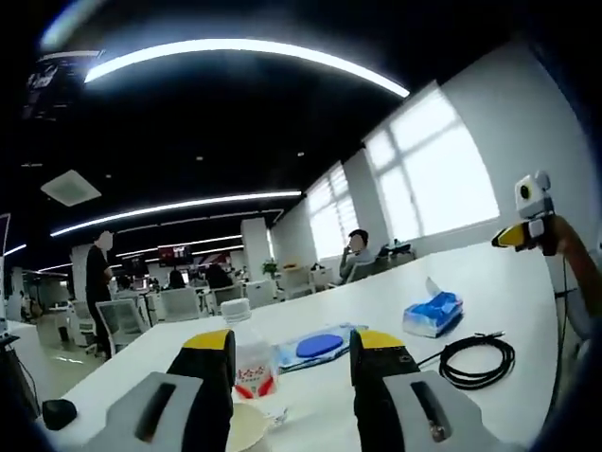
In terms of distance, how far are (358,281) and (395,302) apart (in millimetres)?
638

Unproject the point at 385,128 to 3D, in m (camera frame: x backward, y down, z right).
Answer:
(-2.827, -1.629, 1.396)

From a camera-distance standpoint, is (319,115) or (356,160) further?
(356,160)

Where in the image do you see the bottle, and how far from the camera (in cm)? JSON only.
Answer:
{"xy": [247, 353], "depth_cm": 17.7}

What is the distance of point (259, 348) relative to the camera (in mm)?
187

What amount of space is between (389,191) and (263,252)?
3823mm

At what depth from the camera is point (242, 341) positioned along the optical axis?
184mm

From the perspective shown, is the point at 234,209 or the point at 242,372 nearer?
the point at 242,372

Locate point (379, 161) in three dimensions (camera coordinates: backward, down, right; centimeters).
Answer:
(-309.1, -110.0, 131.6)

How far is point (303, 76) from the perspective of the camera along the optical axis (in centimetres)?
208.7

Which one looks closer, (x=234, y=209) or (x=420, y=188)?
(x=420, y=188)

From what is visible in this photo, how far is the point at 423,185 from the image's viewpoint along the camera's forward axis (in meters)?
2.36

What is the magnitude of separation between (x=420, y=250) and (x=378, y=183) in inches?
52.72

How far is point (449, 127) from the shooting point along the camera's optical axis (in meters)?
1.78

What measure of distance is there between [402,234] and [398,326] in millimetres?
2722

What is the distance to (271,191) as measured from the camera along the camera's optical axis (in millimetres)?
5031

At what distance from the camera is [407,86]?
2.04 metres

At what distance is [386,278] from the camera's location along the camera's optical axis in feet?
3.62
